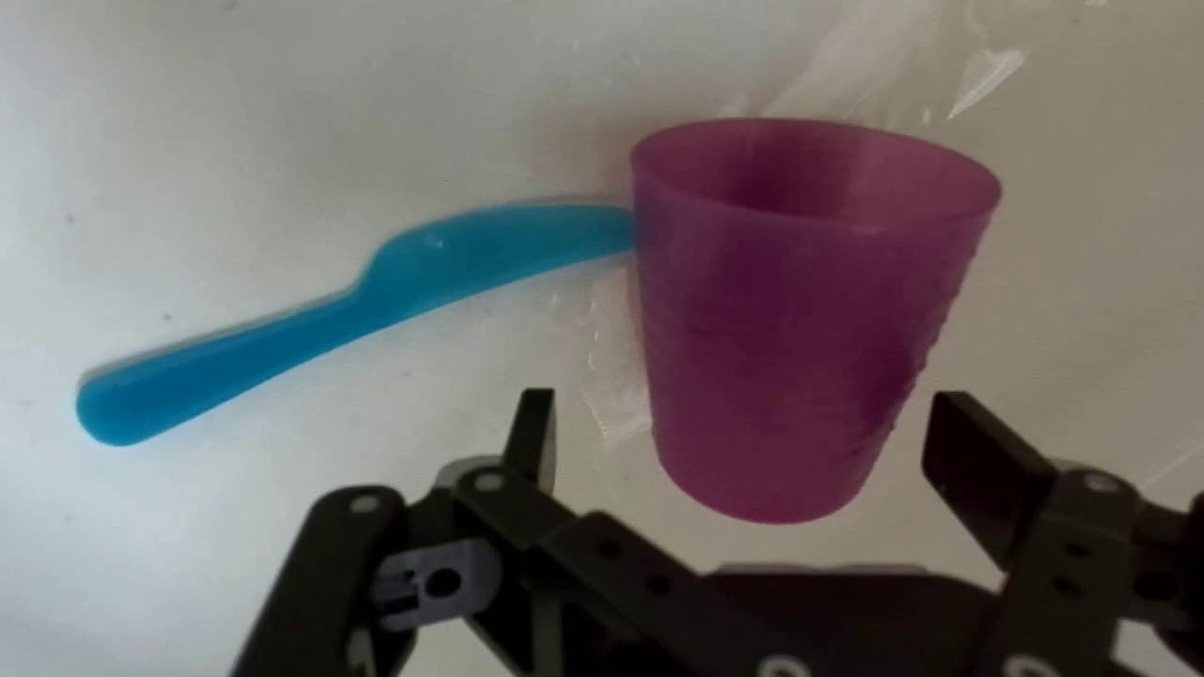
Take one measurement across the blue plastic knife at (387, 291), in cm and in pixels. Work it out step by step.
True size ≈ 17.0 cm
Endpoints: (77, 413), (615, 202)
Apparent size = √((615 - 77)² + (413 - 202)²) = 578 px
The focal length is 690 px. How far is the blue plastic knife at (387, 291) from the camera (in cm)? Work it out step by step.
Depth = focal length × true size / apparent size = 690 × 17.0 / 578 = 20.3 cm
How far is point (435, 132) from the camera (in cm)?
18.1
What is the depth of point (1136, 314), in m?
0.209
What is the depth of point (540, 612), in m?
0.096
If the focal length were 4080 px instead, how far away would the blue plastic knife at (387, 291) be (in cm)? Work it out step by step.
Depth = focal length × true size / apparent size = 4080 × 17.0 / 578 = 120.0 cm
